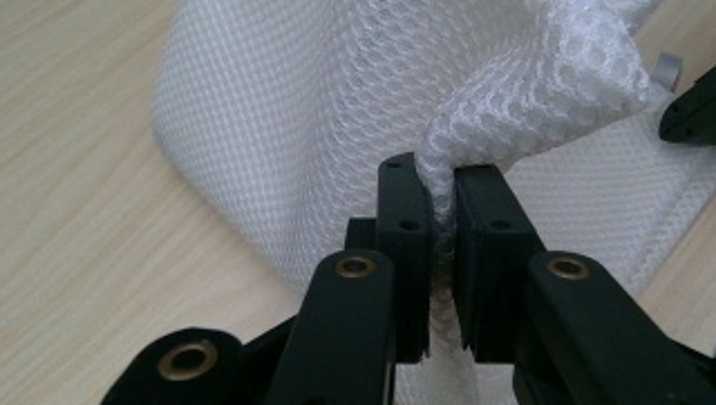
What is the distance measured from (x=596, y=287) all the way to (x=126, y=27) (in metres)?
0.306

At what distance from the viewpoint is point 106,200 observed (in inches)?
9.36

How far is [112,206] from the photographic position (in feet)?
0.773

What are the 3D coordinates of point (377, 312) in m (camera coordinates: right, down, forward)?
(0.003, 0.014, 0.064)

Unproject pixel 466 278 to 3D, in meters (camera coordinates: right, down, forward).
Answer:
(0.019, 0.013, 0.081)

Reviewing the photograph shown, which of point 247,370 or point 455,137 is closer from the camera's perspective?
point 247,370

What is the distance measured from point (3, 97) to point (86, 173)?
0.087m

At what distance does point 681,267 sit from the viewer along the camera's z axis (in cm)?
17.0

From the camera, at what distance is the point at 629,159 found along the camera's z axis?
18.4cm

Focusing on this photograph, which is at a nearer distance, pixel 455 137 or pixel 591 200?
pixel 455 137

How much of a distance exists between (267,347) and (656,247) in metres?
0.162

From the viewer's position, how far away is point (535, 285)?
6.7 cm

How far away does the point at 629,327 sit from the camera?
0.057m

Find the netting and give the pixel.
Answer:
(397, 50)

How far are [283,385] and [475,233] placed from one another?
3.8cm

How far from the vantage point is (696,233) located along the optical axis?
17.4 cm

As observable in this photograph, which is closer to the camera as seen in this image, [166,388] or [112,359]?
[166,388]

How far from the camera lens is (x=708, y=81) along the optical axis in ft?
0.535
